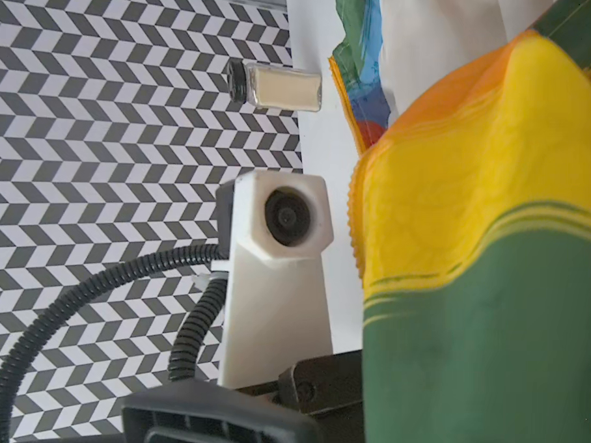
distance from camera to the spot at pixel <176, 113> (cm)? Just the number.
77
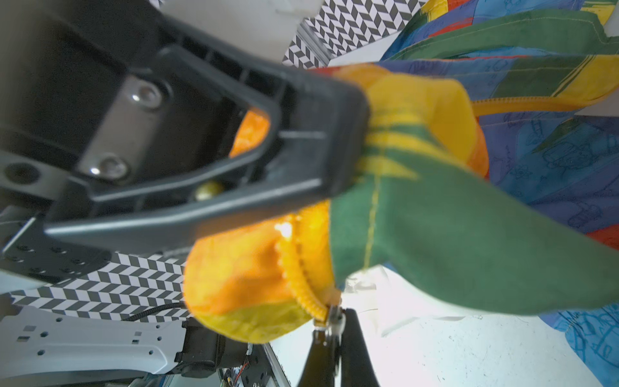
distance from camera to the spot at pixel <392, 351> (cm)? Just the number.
29
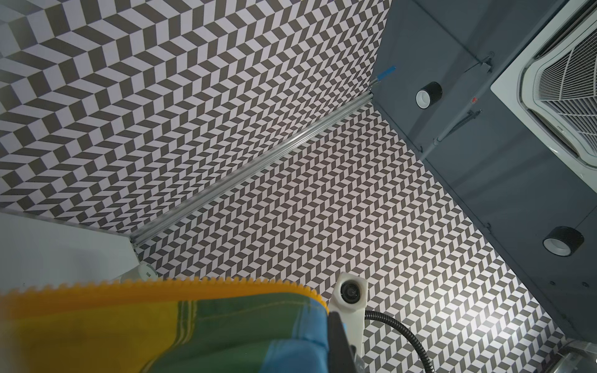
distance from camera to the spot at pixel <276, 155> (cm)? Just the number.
73
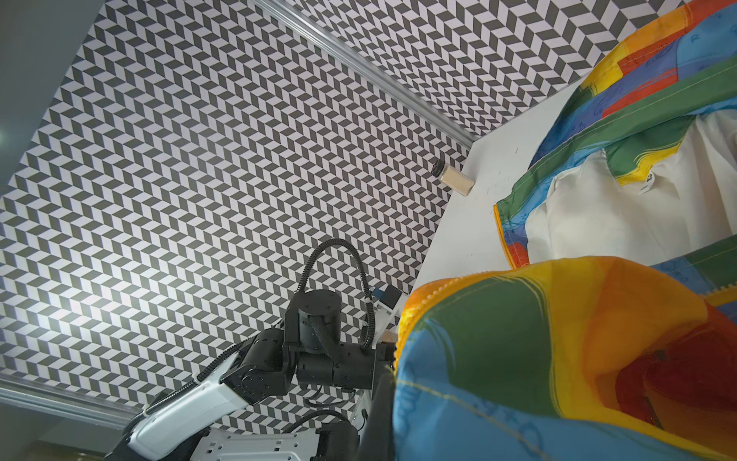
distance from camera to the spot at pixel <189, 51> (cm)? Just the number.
66
